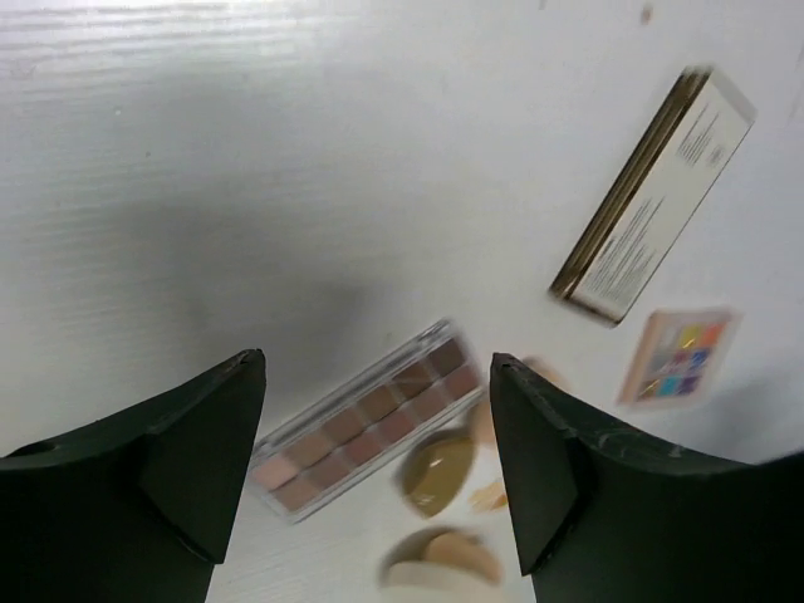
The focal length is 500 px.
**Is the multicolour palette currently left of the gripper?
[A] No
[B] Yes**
[A] No

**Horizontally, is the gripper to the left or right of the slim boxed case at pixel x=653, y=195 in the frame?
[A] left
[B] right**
[A] left

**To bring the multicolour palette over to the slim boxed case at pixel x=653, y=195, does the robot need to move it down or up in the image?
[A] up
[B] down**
[A] up

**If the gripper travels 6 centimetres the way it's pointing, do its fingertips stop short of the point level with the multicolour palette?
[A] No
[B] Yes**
[B] Yes

